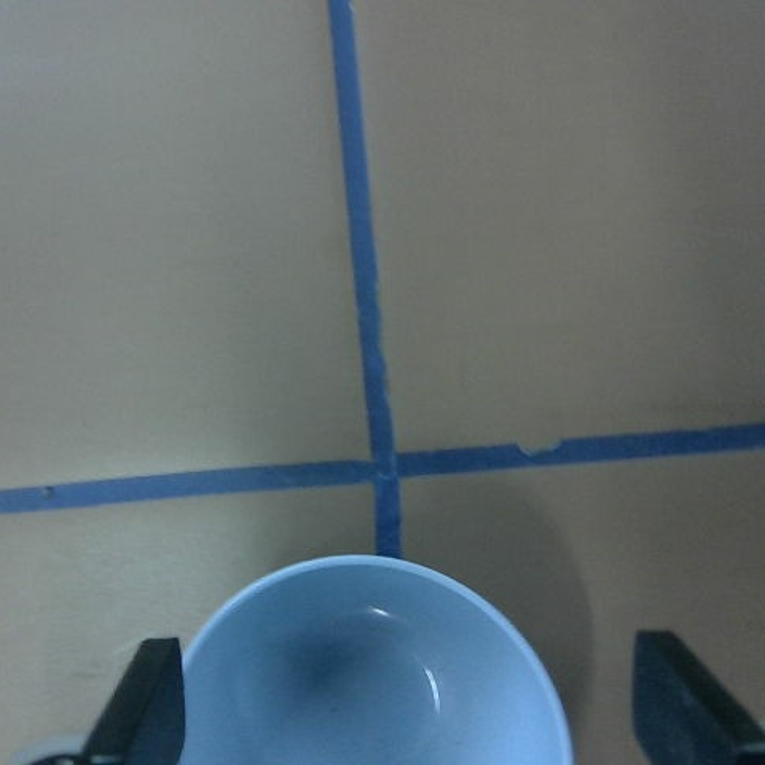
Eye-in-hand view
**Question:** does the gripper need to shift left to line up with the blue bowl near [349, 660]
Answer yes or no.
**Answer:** Yes.

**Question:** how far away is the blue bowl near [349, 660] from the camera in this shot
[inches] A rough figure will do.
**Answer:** Its depth is about 12 inches.

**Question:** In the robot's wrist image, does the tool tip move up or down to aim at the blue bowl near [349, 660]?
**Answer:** In the picture, down.

